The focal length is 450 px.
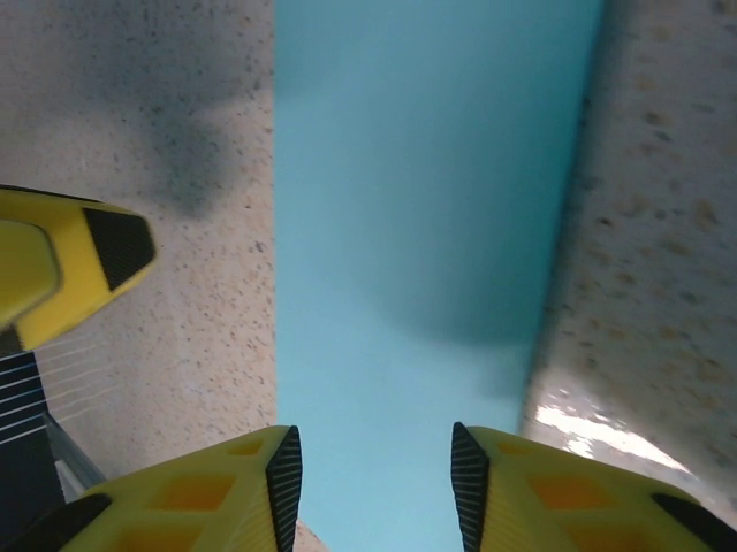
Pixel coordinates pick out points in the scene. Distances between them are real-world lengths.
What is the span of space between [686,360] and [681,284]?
0.050 feet

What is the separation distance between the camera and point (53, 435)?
1.961 ft

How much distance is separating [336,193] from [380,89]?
0.111 feet

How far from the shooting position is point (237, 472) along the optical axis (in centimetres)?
7.0

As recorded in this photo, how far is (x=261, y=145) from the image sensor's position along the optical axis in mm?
160

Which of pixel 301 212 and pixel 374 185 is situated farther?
pixel 301 212

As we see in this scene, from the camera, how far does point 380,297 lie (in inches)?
5.42

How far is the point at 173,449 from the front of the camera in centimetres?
29.5

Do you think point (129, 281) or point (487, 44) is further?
point (129, 281)

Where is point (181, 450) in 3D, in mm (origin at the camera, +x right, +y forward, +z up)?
(-120, 285, -108)

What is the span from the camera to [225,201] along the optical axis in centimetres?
18.4

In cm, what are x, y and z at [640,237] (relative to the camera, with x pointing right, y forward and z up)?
(5.3, 8.7, 0.8)

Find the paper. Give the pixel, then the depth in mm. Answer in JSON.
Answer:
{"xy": [426, 207], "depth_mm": 119}

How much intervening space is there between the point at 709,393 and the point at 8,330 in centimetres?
19.9

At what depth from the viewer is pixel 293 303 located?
0.168 m

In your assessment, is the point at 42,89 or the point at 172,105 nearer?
the point at 172,105

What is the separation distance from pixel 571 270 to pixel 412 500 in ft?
0.314

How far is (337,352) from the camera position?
0.517ft
